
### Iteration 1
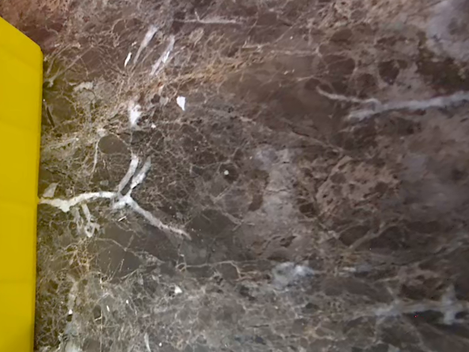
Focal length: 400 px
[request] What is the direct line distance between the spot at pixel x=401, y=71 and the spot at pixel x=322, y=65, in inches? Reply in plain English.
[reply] About 1.2 in, straight-line.

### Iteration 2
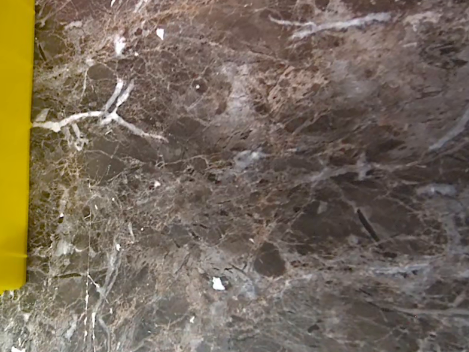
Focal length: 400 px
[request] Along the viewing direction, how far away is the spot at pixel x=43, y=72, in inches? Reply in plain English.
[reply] About 11.2 in.

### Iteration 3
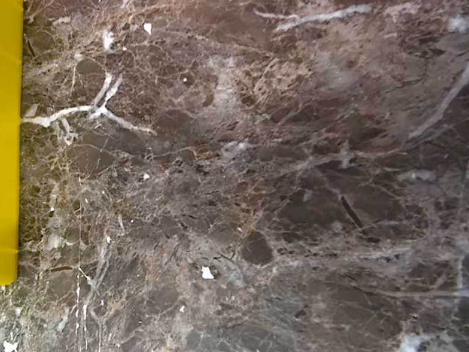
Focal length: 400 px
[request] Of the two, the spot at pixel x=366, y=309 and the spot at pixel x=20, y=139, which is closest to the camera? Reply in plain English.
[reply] The spot at pixel x=366, y=309 sits closer.
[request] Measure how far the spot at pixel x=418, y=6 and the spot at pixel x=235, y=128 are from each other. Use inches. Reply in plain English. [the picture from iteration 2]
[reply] Around 4.1 in, point to point.
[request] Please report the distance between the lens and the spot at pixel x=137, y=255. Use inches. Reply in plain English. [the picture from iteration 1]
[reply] I'd say 8.5 in.
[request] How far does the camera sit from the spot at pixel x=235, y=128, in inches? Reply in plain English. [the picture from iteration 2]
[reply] 9.7 in from the camera.
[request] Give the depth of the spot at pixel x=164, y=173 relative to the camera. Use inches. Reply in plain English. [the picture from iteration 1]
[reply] Roughly 8.7 in.
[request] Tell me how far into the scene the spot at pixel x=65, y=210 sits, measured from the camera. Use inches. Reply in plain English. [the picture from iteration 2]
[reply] 10.1 in or so.
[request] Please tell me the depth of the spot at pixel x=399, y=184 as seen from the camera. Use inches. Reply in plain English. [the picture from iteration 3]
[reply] The spot at pixel x=399, y=184 sits about 8.9 in away.
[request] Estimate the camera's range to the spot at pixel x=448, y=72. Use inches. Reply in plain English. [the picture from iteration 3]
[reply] Looks like 9.2 in.
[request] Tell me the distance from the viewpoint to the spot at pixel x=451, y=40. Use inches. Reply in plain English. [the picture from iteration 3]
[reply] It's 9.3 in away.
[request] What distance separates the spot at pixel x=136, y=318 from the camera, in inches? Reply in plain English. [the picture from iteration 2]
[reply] Its depth is about 9.1 in.
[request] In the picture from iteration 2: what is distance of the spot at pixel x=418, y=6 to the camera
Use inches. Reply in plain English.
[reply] It's about 9.5 in away.
